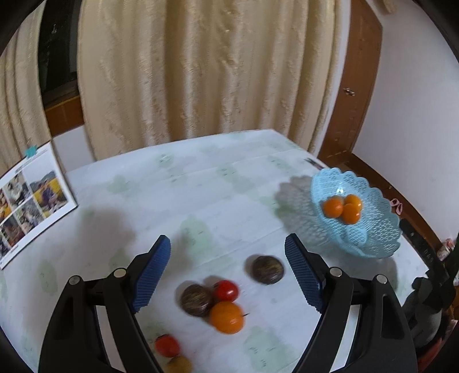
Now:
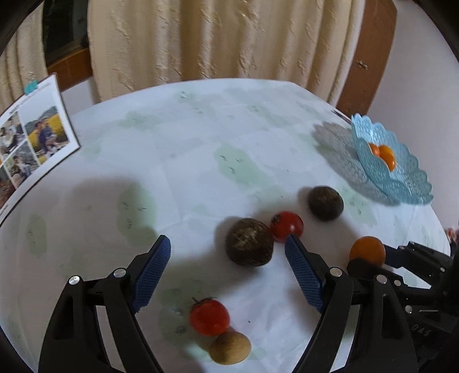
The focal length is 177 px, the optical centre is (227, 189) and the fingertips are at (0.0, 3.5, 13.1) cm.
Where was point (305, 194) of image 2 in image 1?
[250, 263]
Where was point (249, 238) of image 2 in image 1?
[194, 300]
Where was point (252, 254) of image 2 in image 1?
[195, 311]
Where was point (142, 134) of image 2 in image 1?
[125, 202]
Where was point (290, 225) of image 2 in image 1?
[226, 291]
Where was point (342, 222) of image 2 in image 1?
[282, 285]
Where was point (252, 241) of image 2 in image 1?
[195, 302]
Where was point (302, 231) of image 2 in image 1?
[238, 295]
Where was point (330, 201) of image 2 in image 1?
[269, 270]
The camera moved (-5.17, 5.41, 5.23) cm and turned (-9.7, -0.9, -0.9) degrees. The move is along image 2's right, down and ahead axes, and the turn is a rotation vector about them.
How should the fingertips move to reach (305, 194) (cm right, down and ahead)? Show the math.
Same point in image 1: (250, 263)
Lens distortion: too large to triangulate
Estimated depth ≈ 18.6 cm
Right of the camera ≈ 8.8 cm
Down from the camera ≈ 0.6 cm
From the fingertips = (right, down, depth) − fingertips = (8.8, 0.6, 18.6) − (0.0, 3.5, 13.1) = (8.8, -2.9, 5.5) cm
Would closing now pinch that exact spot? no
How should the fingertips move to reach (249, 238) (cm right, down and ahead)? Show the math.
Same point in image 1: (194, 300)
Lens distortion: too large to triangulate
Estimated depth ≈ 12.8 cm
Right of the camera = (x − centre x) × depth / focal length = (249 − 227) × 12.8 / 177 = 1.6 cm
Down from the camera = (y − centre y) × depth / focal length = (238 − 189) × 12.8 / 177 = 3.5 cm
From the fingertips = (right, down, depth) − fingertips = (1.6, 3.5, 12.8) − (0.0, 3.5, 13.1) = (1.6, 0.0, -0.3) cm
Would closing now pinch that exact spot? yes
